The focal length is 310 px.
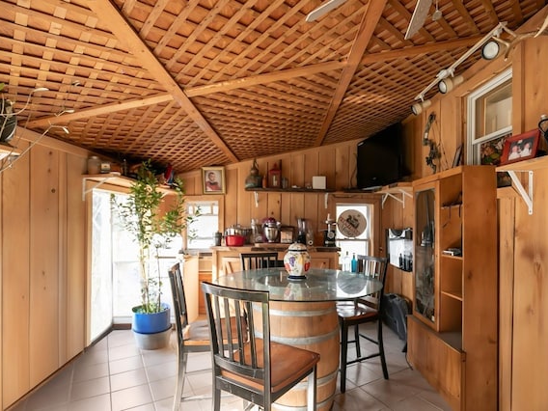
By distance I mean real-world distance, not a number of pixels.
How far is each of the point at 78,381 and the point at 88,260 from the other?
3.61ft

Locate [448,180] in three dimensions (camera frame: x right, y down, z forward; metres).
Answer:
(1.44, -0.20, 2.55)

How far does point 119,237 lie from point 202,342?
8.31 feet

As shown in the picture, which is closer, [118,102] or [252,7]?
[252,7]

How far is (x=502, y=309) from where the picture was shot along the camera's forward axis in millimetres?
2125

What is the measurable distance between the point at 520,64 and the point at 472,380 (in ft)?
6.97

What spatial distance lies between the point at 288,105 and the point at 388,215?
7.81 ft

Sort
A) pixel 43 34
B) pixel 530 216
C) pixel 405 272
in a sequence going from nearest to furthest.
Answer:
pixel 43 34
pixel 530 216
pixel 405 272

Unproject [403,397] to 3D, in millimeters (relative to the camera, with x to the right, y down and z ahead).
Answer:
(1009, 1486, 2413)

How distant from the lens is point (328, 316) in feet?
6.79

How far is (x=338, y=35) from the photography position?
1923mm

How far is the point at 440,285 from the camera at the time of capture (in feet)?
8.23

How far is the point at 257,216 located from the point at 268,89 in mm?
2258

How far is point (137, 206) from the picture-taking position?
3352 mm

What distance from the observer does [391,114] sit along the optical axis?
3.61 metres

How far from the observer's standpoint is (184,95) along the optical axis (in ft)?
7.59

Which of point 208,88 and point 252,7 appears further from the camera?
point 208,88

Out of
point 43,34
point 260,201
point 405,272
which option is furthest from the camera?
point 260,201

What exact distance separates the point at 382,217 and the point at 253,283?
273cm

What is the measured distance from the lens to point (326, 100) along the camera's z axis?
9.48 ft

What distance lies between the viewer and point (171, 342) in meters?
3.53

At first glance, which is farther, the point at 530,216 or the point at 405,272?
the point at 405,272

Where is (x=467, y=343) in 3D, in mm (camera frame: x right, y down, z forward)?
(1350, 965, 2156)
